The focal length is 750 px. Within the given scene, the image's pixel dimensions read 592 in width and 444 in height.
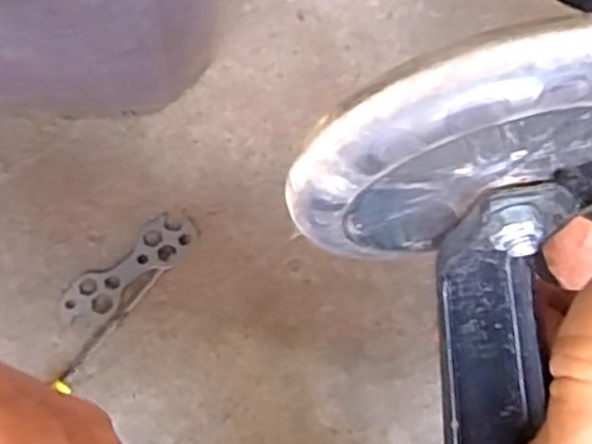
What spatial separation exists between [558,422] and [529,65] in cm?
8.6

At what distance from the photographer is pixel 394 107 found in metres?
0.156

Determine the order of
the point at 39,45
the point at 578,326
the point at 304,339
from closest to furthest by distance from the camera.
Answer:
the point at 578,326 → the point at 39,45 → the point at 304,339

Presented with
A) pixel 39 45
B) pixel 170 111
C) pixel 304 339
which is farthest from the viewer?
pixel 170 111

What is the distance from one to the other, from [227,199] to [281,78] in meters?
0.130

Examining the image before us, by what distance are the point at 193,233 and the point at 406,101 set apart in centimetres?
48.7

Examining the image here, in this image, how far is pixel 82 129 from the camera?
66.4 centimetres

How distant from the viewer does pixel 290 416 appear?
22.85 inches

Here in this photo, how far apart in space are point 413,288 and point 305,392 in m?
0.130

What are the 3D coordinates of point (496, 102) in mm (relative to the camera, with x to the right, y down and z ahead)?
(41, -24, 153)

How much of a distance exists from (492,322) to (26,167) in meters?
0.517

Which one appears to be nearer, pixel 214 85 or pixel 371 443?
pixel 371 443

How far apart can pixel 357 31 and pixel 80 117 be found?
10.56 inches

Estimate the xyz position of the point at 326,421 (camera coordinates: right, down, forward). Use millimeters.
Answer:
(23, 152, 582)

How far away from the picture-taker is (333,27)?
0.708m

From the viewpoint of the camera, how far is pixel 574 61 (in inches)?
5.81

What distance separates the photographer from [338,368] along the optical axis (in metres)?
0.600

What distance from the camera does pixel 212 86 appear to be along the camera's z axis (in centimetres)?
68.4

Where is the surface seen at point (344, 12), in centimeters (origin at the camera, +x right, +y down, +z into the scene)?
(4.6, -20.0, 71.3)

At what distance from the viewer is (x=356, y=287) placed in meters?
0.621

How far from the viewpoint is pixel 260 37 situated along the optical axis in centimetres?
70.2

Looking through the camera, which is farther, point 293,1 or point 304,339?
point 293,1
